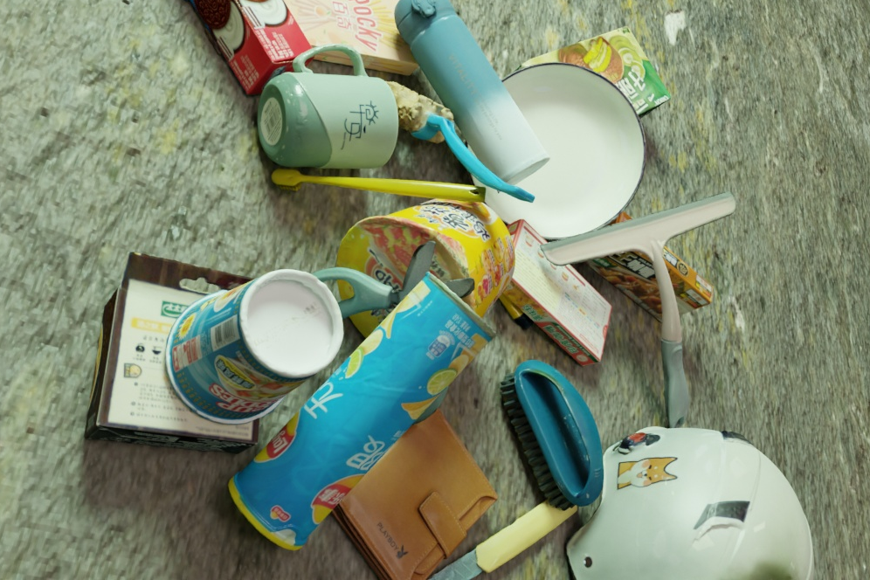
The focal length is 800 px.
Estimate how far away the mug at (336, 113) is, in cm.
72.2
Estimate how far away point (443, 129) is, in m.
0.71
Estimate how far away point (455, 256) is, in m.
0.65
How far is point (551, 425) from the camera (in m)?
0.72
